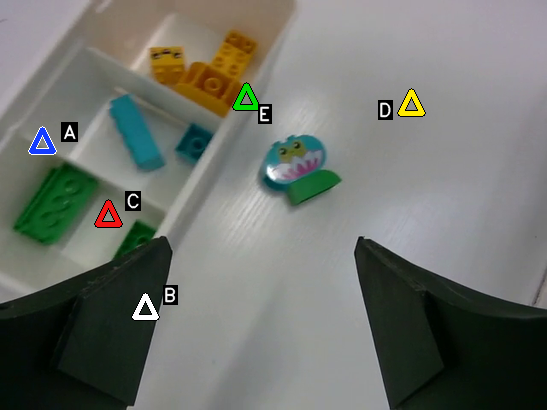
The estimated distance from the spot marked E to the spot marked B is 18.2 cm.
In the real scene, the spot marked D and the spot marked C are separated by 34.5 cm, point to point.
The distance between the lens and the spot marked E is 25.6 cm.
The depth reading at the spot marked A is 27.2 cm.
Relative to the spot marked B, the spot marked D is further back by 26.1 cm.
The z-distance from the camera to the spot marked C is 31.0 cm.
